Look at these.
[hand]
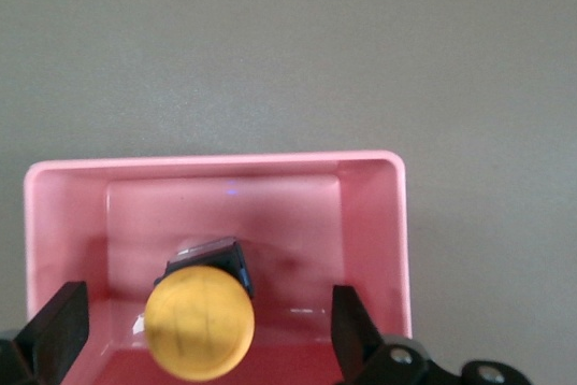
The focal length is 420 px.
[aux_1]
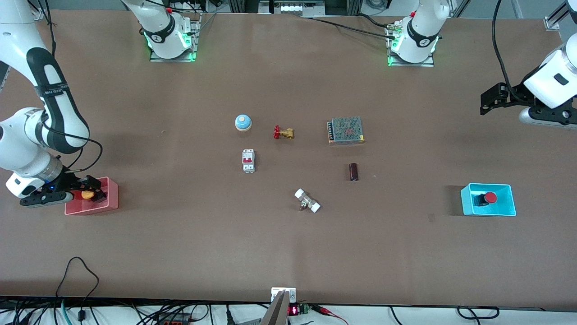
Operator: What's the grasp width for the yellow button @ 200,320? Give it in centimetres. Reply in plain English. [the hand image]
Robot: It measures about 4 centimeters.
